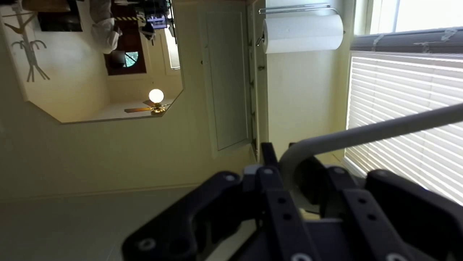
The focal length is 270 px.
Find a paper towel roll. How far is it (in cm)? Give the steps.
Location: (301, 33)
Opposite edges: (264, 36), (343, 31)
Apparent size = sqrt((343 - 264)^2 + (36 - 31)^2) = 79 px
Physical size ≈ 30.4 cm
Depth = focal length * physical size / apparent size = 270 * 30.4 / 79 = 103.9 cm
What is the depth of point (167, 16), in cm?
444.2
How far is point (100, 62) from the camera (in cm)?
478.5
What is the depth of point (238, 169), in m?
2.400
